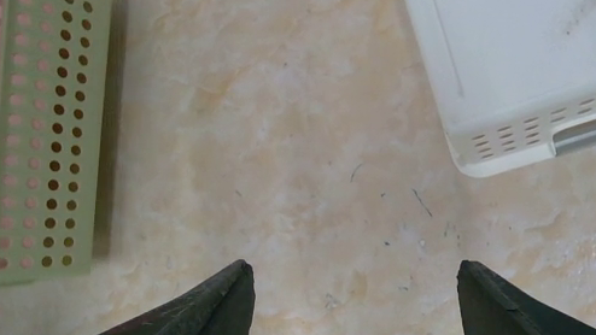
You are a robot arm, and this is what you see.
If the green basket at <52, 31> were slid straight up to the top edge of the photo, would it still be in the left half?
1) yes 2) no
1) yes
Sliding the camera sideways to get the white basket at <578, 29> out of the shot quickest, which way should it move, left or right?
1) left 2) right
1) left
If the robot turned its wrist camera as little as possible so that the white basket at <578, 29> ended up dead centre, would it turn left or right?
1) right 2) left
1) right
